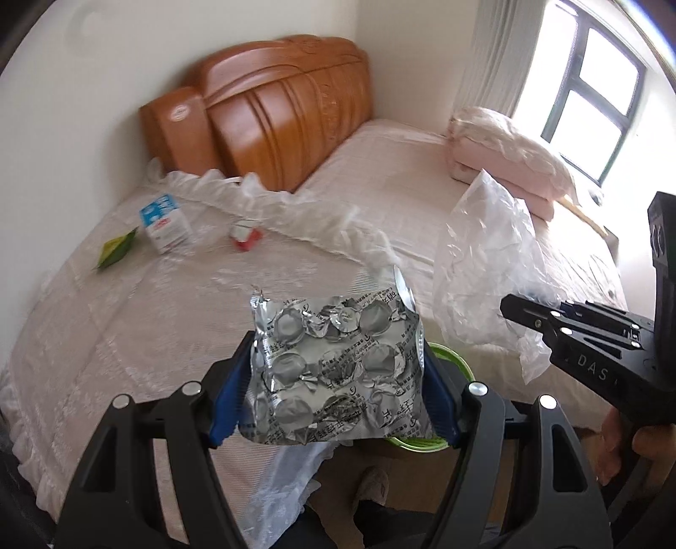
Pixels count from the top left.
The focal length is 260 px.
**Between the surface at x=170, y=142 and the surface at x=348, y=96, what's closest to the camera?**
the surface at x=170, y=142

**Checking: how far is the surface at x=419, y=61 from my camera right now?**
approximately 115.6 cm

**Camera distance of the surface at x=274, y=88?**
approximately 66.3 cm

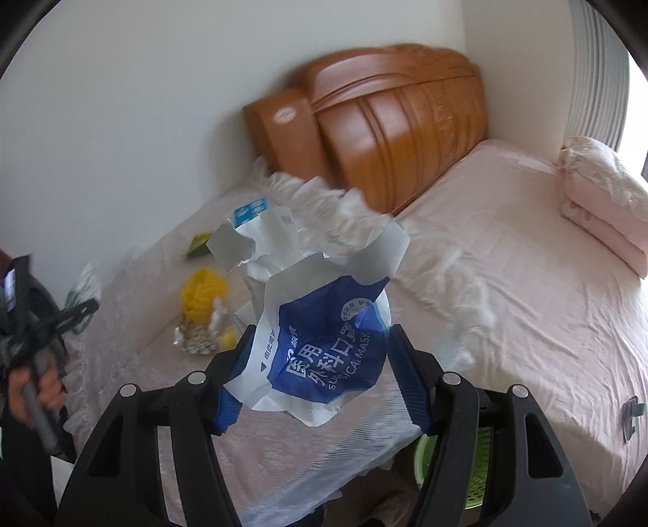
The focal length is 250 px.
**Between the surface at x=247, y=431 and the surface at x=517, y=214, what's closest to the camera?**
the surface at x=247, y=431

**Checking: how far is the surface at x=240, y=66 from my camera right now?**
approximately 43.5 cm

**Camera distance of the surface at x=161, y=256?**
approximately 47.4 cm

